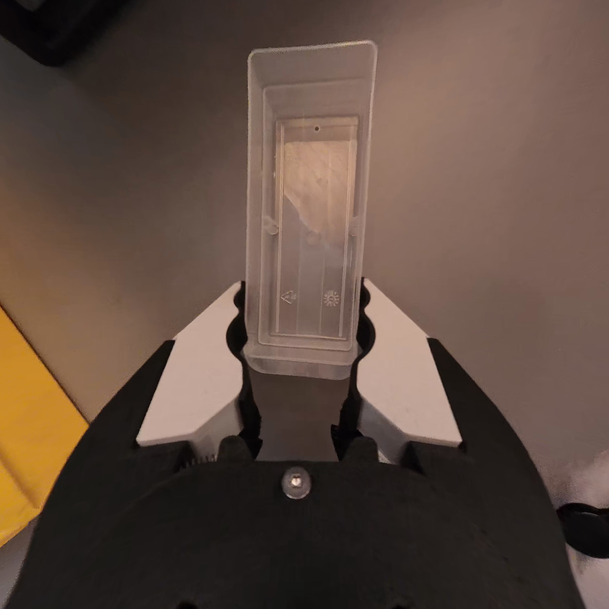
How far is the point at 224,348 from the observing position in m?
0.09

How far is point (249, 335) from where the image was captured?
0.13m

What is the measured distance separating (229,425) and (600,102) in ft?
0.74

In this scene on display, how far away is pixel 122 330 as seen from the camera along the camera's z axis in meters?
0.18

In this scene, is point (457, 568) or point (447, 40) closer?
point (457, 568)

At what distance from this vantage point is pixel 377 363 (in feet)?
0.27

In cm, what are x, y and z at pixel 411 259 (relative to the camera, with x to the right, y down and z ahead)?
(6.2, -2.6, 14.9)

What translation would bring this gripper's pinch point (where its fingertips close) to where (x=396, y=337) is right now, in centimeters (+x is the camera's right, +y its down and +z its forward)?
(3.3, 2.6, -6.1)

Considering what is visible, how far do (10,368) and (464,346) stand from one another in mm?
291

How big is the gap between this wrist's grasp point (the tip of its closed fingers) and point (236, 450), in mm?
107

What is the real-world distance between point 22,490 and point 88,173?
0.629ft

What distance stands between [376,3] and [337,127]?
6.8 centimetres

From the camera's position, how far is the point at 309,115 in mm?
141

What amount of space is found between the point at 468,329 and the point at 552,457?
0.293 feet

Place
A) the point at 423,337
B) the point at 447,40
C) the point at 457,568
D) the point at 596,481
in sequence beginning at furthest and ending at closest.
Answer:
the point at 596,481 > the point at 447,40 > the point at 423,337 > the point at 457,568

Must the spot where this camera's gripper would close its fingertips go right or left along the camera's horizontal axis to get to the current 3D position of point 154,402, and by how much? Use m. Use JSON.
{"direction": "left", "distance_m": 0.041}

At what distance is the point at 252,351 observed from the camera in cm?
13.2

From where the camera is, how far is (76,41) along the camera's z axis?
15.3 centimetres

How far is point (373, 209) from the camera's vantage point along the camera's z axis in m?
0.15

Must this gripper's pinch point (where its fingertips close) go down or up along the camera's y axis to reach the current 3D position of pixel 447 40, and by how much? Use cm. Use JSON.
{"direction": "up", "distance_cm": 12.6}

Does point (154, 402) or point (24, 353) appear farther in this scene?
point (24, 353)

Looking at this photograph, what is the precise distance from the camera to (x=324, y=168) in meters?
0.15

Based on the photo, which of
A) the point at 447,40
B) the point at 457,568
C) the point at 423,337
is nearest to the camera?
the point at 457,568

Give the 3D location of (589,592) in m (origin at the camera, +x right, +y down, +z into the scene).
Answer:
(0.192, 0.194, 0.172)

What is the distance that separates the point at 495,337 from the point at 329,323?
9.5cm

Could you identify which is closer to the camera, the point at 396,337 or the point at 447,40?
the point at 396,337

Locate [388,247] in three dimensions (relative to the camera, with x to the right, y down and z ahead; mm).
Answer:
(50, -34, 150)
